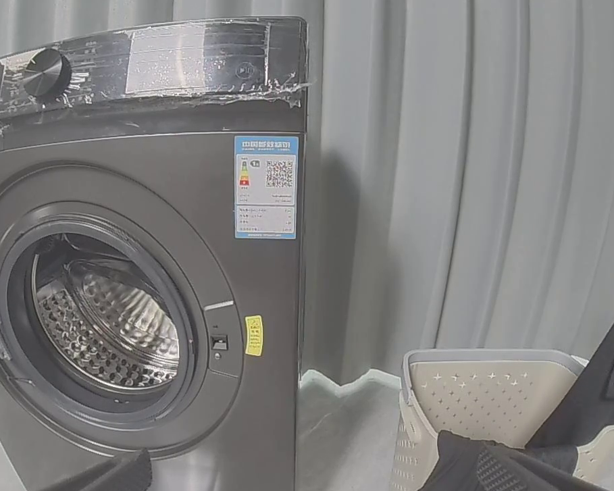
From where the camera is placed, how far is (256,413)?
0.447 metres

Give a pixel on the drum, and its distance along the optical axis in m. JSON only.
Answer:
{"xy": [105, 320], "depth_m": 0.635}

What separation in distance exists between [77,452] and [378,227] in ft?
2.893

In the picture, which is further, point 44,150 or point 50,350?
point 50,350

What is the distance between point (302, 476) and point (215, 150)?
29.12 inches

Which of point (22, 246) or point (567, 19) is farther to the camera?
point (567, 19)

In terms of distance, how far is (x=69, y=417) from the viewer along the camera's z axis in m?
0.463

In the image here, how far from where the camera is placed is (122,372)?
57.5 cm

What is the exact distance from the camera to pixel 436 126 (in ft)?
2.932

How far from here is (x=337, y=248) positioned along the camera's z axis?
3.182 ft

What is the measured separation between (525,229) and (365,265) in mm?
527

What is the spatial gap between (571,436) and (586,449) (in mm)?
32

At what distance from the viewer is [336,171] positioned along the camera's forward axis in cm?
93.3

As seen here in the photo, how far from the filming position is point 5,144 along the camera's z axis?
1.161 feet

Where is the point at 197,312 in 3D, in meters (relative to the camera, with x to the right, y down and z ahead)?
(-0.137, 0.082, 0.420)

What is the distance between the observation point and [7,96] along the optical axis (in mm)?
336

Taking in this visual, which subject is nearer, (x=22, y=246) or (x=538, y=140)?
(x=22, y=246)

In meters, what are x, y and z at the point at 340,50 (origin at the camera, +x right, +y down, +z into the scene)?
(0.088, -0.518, 0.864)
